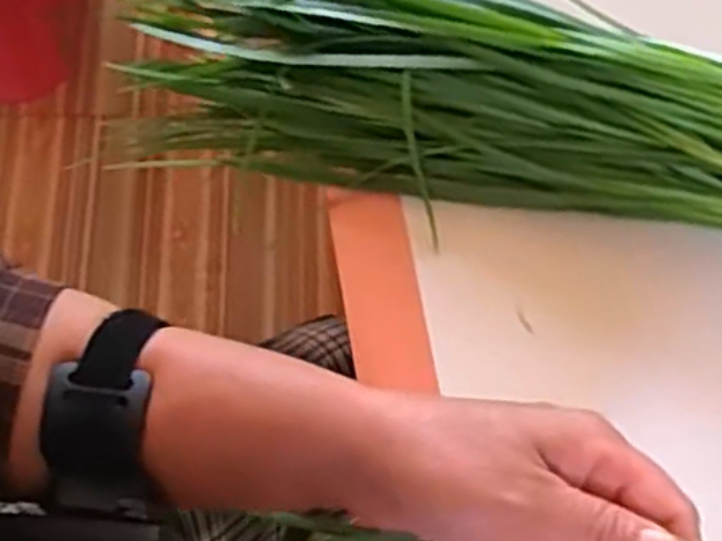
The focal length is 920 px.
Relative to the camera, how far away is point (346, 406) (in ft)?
1.016

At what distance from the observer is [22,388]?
31.8 cm

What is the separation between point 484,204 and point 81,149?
3.033 feet

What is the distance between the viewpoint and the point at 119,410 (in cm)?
31.8

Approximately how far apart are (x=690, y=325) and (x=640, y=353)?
2.6 cm

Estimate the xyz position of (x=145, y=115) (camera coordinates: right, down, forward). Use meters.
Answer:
(-0.284, -0.204, 1.209)

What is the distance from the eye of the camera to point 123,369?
1.070ft

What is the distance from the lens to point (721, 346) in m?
0.399

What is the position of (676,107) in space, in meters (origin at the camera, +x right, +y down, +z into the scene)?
(0.134, -0.070, 0.394)

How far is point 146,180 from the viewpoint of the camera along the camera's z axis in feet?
4.018

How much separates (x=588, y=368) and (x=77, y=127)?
0.975 metres

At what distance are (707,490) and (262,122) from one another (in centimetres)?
25.5

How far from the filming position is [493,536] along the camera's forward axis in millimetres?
299

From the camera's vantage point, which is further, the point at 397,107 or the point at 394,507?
the point at 397,107

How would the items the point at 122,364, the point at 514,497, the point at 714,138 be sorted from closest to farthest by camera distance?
the point at 514,497 < the point at 122,364 < the point at 714,138

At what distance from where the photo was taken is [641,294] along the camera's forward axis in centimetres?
40.3

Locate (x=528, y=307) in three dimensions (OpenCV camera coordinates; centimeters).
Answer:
(7.4, 1.6, 40.7)

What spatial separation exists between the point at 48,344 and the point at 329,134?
16.8cm

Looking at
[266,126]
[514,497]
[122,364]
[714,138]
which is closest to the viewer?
[514,497]

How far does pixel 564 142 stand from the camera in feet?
1.335

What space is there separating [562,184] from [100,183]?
0.929m

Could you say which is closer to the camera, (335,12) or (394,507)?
(394,507)

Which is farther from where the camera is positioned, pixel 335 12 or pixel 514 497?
pixel 335 12
